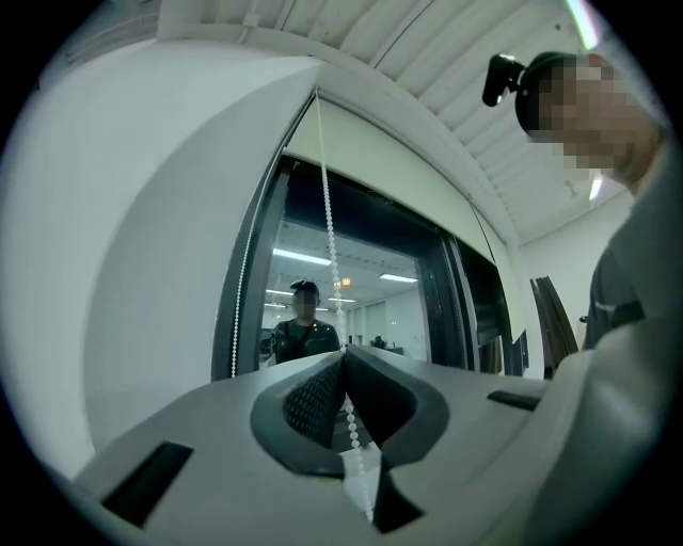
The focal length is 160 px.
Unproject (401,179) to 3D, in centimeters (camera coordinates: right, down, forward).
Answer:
(25.4, -39.8, 61.2)

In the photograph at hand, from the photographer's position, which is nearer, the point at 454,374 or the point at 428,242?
the point at 454,374

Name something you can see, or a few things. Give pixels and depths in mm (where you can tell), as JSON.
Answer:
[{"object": "chain", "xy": [329, 214]}, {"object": "pale blind", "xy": [395, 177], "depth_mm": 588}]

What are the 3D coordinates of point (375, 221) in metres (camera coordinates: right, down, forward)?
(0.141, -0.221, 0.670)

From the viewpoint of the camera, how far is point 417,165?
0.82 meters

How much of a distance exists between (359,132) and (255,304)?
829 millimetres

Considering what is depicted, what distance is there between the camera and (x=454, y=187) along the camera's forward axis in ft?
3.79

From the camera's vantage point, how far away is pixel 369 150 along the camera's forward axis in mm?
580

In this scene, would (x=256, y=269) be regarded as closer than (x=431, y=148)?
Yes

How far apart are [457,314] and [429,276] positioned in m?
0.24

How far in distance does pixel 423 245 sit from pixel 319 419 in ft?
3.02

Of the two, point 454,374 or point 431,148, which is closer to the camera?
point 454,374

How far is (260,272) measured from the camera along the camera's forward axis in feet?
1.03

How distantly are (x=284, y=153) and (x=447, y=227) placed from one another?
2.433 feet

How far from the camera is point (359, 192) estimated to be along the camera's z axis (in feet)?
1.82

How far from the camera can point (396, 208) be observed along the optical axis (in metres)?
0.63

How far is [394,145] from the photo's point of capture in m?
0.77

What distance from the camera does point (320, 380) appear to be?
0.243ft
